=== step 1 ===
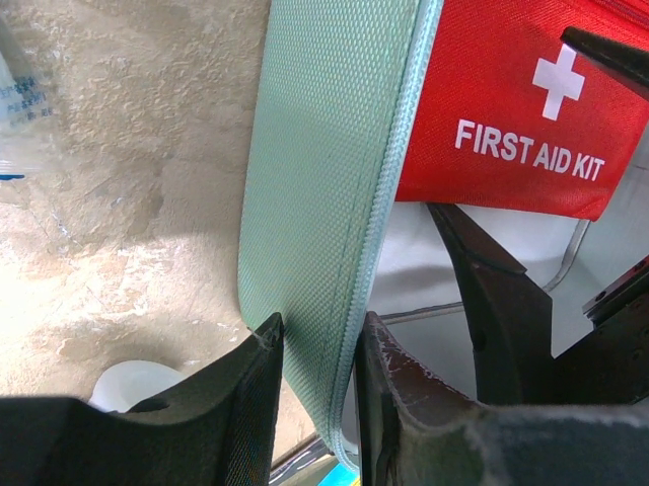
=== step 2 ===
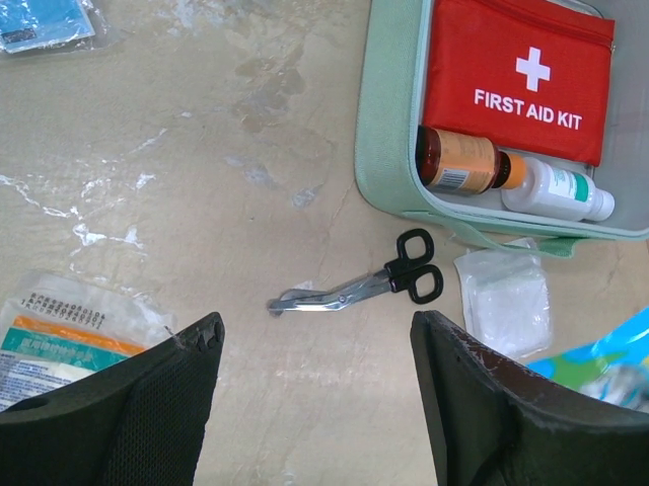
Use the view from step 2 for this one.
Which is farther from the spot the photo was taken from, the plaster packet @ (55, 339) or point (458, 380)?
plaster packet @ (55, 339)
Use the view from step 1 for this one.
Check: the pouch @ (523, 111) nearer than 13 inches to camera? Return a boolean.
True
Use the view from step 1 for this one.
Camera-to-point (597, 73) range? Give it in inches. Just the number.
8.1
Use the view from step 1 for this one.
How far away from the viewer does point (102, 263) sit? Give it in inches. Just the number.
6.3
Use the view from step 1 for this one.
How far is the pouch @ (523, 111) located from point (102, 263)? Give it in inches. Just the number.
7.3
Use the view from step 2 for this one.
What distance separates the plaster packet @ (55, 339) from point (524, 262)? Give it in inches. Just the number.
14.6
